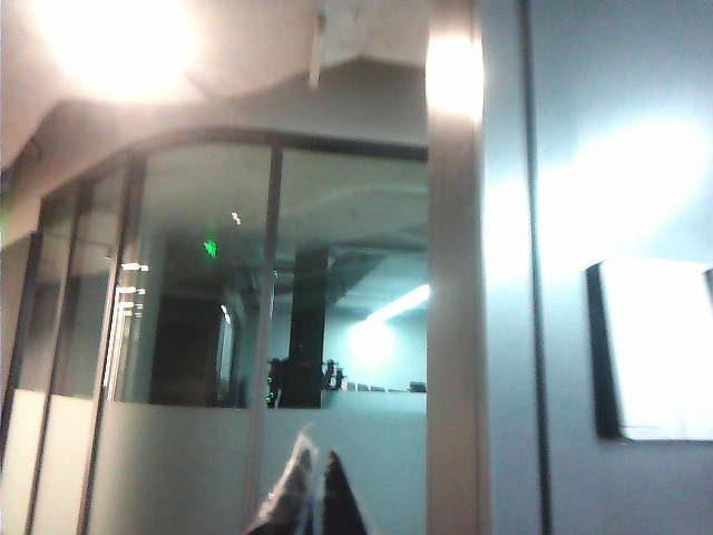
Input: Tell me how far into the scene point (299, 113) sits, measured from the camera. No need to be exact.
Output: Approx. 2.5m
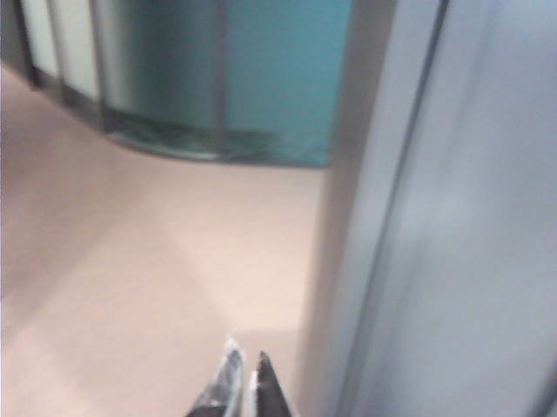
Input: Tell me how far into the scene point (243, 57) sits, measured from the camera. No need to be exact.
Output: Approx. 2.4m
